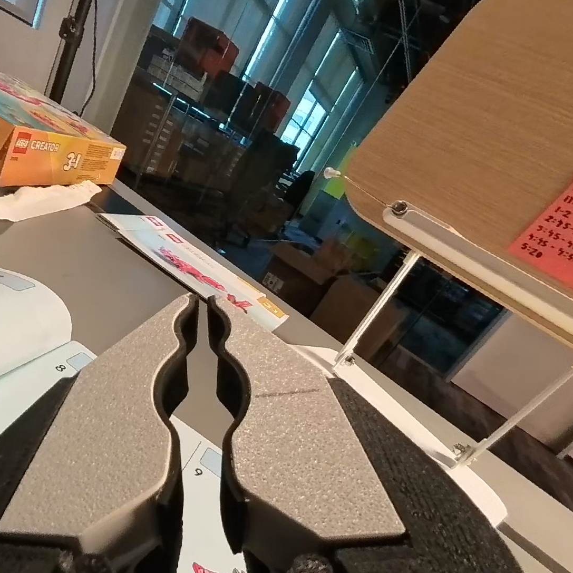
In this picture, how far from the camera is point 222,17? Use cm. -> 467 cm
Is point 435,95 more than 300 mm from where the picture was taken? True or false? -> true
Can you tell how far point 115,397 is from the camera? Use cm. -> 8 cm
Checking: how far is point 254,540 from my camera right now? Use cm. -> 7 cm
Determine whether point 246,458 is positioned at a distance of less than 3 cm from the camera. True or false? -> false
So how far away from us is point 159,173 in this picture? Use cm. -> 402 cm
